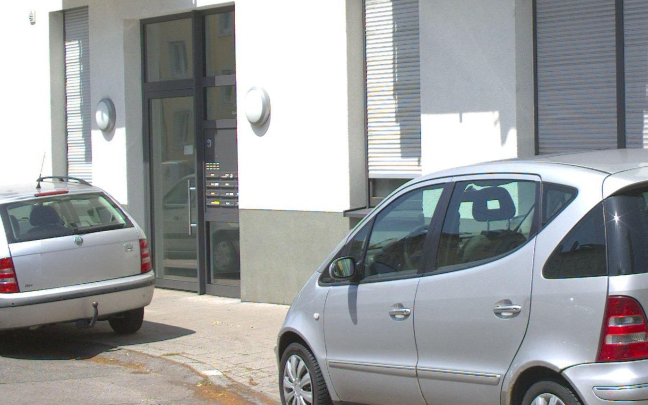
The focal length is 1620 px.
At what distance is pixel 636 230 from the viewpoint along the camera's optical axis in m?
8.80

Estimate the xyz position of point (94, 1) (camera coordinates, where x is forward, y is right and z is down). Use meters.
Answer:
(19.51, -2.76, -2.41)

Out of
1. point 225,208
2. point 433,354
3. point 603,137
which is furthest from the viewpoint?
point 225,208

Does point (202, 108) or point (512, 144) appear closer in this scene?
point (512, 144)

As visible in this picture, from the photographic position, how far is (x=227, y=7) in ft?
56.3

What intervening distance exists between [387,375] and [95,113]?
1187 centimetres

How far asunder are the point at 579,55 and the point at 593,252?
472 centimetres

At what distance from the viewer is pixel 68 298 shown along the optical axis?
45.1ft

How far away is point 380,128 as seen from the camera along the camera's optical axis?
1516 centimetres

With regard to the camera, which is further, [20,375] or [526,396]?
[20,375]

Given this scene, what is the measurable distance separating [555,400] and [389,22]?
26.2ft

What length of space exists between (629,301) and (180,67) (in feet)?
41.6

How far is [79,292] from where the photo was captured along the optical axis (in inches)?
540

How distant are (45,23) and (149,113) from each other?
8.77 ft

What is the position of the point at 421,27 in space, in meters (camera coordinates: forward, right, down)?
(14.68, 0.88, -1.58)

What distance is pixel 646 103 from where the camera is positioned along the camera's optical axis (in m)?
12.3

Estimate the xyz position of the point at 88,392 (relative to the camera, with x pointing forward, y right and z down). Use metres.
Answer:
(11.75, -1.71, 1.37)

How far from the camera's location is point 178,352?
13.5 m

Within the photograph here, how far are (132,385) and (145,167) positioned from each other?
6947mm

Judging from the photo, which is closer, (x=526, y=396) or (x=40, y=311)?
(x=526, y=396)

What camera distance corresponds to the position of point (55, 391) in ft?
38.7

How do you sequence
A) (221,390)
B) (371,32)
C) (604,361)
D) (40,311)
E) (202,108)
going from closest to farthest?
1. (604,361)
2. (221,390)
3. (40,311)
4. (371,32)
5. (202,108)

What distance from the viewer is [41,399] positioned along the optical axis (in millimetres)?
11363
